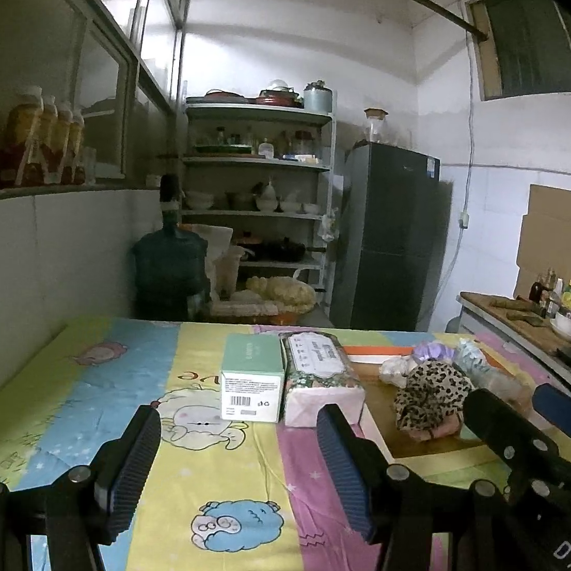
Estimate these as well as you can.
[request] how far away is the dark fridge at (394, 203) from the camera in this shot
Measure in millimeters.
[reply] It's about 1764 mm away.
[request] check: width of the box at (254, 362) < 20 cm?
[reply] Yes
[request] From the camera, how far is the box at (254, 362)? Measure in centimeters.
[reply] Its depth is about 33.0 cm.
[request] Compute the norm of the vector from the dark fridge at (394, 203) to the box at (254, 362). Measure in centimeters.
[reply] It's about 192.3 cm.
